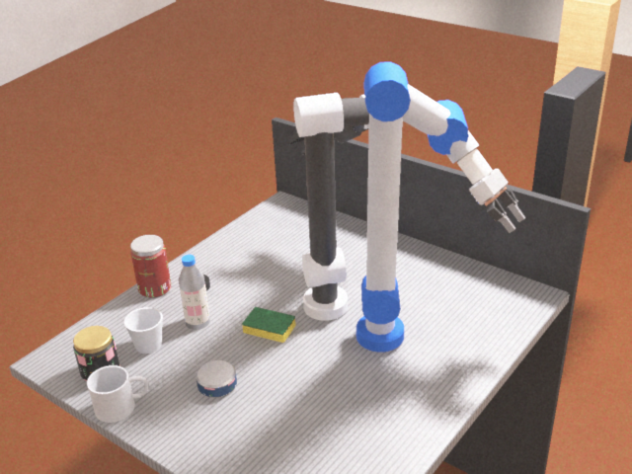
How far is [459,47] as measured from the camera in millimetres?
5656

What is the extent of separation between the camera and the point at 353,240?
2.164 meters

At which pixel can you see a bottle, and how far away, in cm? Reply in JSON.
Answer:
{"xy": [194, 294], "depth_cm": 181.4}

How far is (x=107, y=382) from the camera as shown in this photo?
1.670 m

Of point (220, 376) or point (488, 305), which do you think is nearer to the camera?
point (220, 376)

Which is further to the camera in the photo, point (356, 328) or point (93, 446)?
point (93, 446)

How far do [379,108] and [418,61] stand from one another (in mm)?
4149

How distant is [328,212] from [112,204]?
2461 mm

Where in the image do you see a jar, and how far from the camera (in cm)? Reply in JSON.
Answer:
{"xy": [150, 266], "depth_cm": 192.3}

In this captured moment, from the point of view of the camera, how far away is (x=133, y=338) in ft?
5.828

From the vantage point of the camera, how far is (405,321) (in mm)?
1865

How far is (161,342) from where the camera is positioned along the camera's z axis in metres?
1.822

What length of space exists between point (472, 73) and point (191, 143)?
1.958 meters

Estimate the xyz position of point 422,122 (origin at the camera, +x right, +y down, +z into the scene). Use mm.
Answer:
(208, -223, 1562)

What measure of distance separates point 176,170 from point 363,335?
268.2cm

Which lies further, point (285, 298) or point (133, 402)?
point (285, 298)

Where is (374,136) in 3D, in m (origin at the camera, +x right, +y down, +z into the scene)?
(0.112, -0.191, 1.522)

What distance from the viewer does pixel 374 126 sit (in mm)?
1511

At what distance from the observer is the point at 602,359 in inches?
113.51
